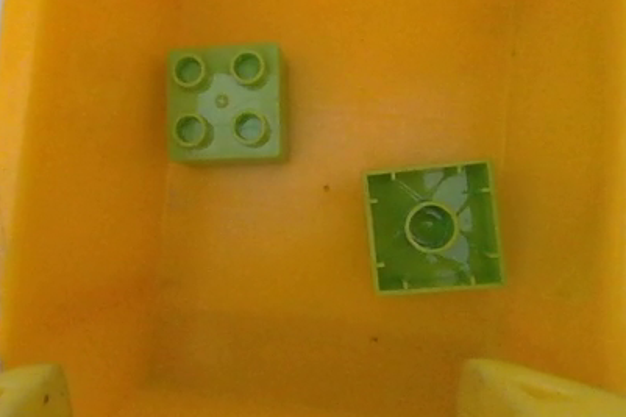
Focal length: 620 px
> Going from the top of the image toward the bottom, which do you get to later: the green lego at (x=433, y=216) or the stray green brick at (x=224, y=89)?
the green lego
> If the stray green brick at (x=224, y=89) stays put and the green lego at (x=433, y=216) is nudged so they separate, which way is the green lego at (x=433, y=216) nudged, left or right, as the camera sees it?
right
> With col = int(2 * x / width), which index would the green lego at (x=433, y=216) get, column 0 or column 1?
column 1
